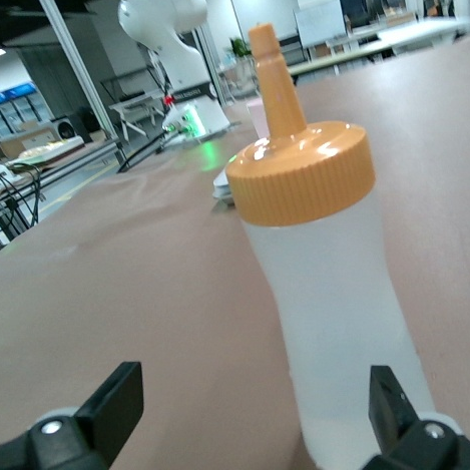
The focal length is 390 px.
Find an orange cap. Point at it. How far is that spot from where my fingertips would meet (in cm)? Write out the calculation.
Where the fingertips would meet: pixel (259, 372), depth ≈ 16.4 cm
Orange cap: pixel (304, 174), depth ≈ 11.7 cm
Ahead = object depth - fingertip depth = 11.7 - 16.4 = -4.7 cm
Right of the fingertips ≈ 1.7 cm
Down from the fingertips ≈ -7.7 cm
Total distance = √(ahead² + right² + down²) = √((-4.7)² + 1.7² + (-7.7)²) = 9.2 cm
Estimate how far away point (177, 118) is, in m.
1.142
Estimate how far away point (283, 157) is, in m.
0.121
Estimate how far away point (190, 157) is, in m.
0.944
